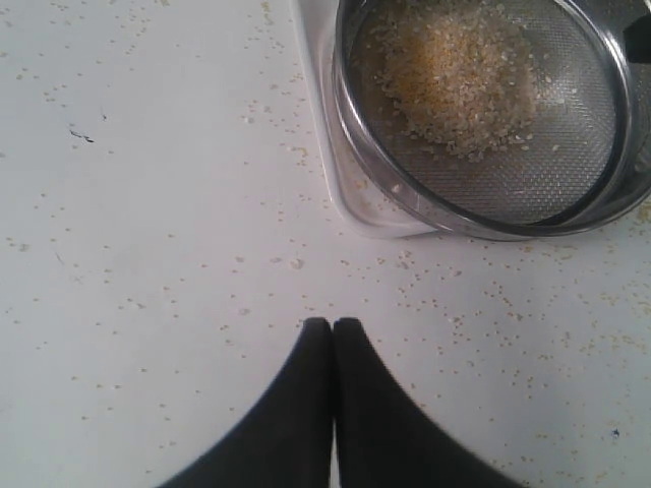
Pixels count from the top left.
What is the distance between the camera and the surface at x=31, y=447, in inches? 10.0 inches
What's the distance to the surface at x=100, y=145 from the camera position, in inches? 11.4 inches
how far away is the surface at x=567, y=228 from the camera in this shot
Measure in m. 0.271 metres
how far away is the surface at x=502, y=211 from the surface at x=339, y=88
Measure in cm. 12.4 centimetres
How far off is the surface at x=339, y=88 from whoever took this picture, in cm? 29.4 centimetres
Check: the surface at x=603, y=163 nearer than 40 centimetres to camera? yes
